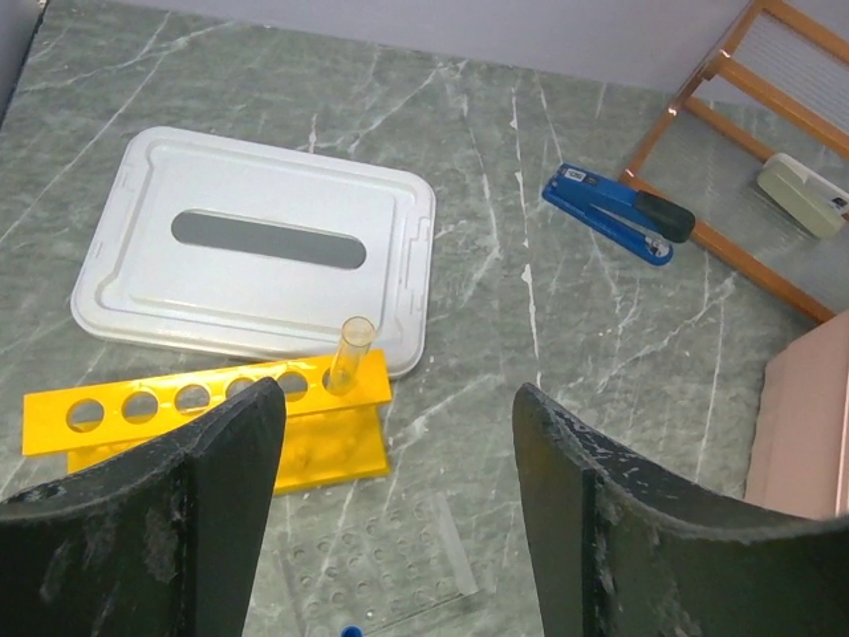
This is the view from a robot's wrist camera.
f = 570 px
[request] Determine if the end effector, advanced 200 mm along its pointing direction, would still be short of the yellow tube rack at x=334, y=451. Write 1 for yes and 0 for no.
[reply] 0
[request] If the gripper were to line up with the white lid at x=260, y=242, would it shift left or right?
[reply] left
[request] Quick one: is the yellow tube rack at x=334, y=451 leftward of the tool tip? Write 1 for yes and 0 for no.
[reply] 1
